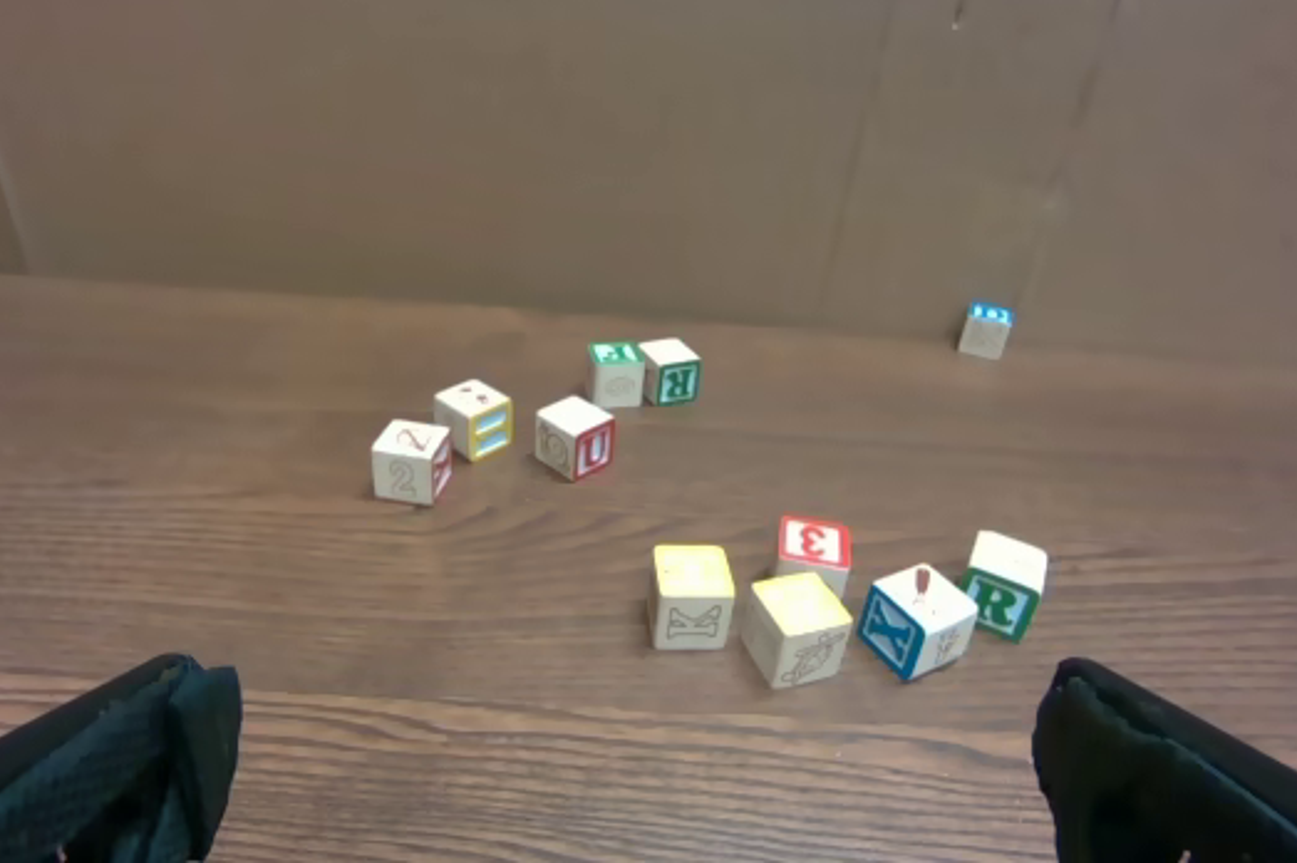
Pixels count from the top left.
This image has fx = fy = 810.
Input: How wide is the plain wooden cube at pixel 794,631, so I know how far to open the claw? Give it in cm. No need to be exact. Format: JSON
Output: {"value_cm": 4}
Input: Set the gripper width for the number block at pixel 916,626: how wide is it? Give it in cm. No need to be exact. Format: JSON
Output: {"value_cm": 5}
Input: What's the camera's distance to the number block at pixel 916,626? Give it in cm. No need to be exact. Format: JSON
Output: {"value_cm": 31}
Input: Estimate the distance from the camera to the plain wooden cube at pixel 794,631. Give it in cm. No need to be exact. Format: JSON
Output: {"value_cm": 30}
